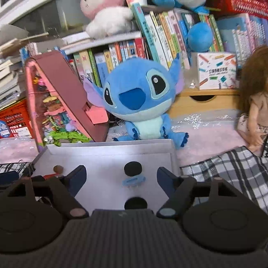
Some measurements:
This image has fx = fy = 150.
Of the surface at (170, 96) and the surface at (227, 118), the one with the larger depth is the surface at (227, 118).
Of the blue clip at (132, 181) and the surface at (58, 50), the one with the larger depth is the surface at (58, 50).
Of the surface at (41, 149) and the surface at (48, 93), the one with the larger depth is the surface at (41, 149).
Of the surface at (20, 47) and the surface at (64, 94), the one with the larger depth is the surface at (20, 47).
